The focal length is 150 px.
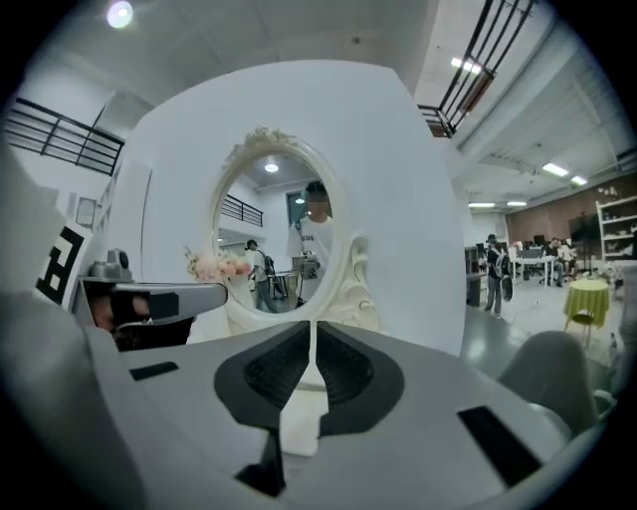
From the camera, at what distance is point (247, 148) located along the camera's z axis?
0.455 metres

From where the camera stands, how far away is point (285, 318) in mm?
421

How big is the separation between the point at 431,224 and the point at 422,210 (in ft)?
0.167

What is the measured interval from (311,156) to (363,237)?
11.50 inches

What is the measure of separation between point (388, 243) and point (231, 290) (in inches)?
21.65

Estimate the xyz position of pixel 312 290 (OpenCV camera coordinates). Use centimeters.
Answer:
(-1.6, 11.7, 43.5)

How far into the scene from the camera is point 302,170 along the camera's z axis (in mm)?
470

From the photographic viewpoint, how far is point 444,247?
0.382 metres

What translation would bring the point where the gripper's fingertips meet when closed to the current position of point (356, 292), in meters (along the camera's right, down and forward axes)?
(0.113, 0.059, 0.282)

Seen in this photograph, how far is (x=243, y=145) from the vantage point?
1.475 ft

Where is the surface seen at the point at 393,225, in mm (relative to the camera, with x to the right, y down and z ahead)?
(220, -73, 402)

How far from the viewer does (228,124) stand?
0.496m

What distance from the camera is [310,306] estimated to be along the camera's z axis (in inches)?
16.00

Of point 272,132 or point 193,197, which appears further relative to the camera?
point 193,197

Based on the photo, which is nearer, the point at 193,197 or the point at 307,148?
the point at 307,148

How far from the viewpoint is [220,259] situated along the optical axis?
446 mm

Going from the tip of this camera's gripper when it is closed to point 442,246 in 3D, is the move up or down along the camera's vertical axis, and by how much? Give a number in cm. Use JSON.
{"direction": "up", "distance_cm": 6.6}

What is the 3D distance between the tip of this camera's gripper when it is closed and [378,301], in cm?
35.1

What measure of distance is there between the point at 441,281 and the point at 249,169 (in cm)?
76.3

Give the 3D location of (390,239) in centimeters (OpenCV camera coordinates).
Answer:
(20.9, -3.2, 40.1)

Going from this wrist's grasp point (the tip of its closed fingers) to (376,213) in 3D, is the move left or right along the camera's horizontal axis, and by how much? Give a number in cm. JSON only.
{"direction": "right", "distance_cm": 17.8}

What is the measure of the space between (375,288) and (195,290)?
402 millimetres

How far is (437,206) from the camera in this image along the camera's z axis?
390 millimetres

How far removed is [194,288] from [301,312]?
340 millimetres

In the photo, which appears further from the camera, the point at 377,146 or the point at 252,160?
the point at 252,160
